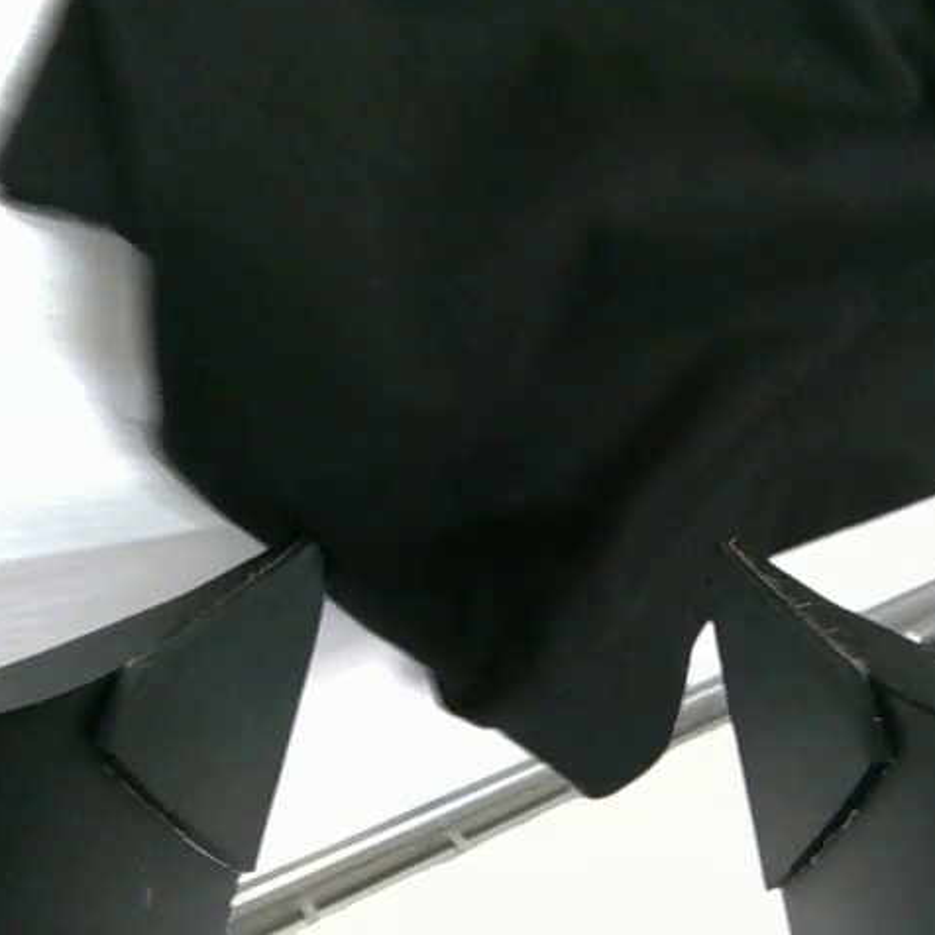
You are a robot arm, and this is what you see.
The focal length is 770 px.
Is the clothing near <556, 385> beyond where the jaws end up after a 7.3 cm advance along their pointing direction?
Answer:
no
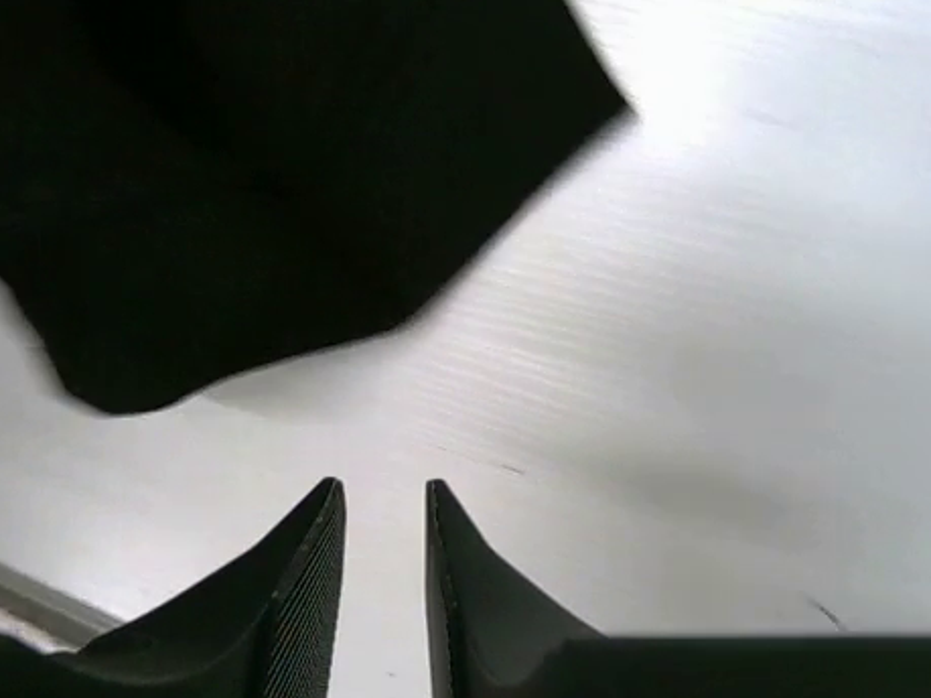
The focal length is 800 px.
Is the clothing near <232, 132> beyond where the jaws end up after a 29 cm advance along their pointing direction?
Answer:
no
